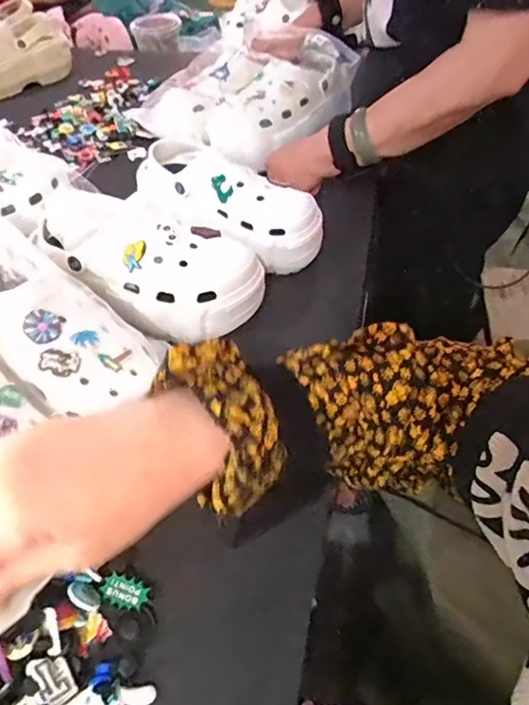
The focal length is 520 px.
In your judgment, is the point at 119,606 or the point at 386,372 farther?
the point at 119,606

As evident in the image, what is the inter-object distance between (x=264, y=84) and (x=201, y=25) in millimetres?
861

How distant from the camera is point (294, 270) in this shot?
595 mm

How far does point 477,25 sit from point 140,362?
492 mm

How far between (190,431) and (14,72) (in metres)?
1.068

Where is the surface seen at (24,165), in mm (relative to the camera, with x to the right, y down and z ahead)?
(-302, -235, 649)

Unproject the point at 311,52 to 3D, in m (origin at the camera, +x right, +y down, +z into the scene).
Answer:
(0.078, -0.498, 0.855)

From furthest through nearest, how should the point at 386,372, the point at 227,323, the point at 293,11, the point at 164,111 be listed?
the point at 293,11, the point at 164,111, the point at 227,323, the point at 386,372

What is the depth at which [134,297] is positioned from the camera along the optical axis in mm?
512

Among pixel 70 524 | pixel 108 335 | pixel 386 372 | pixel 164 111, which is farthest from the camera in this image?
pixel 164 111

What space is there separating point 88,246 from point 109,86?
677 mm

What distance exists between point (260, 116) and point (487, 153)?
33.4 cm

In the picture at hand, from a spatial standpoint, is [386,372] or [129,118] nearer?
[386,372]

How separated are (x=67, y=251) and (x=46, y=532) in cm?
36.8

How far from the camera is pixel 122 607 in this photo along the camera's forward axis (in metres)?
0.358

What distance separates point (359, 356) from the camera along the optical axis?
0.989ft

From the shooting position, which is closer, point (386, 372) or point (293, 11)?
point (386, 372)

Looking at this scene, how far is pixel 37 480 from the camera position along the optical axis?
0.712 ft

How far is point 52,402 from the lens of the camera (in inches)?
15.48

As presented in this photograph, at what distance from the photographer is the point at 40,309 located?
396mm

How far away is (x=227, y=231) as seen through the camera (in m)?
0.599

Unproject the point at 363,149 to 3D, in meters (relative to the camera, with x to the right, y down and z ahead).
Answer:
(0.122, -0.251, 0.640)

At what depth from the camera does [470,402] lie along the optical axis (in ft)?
0.997
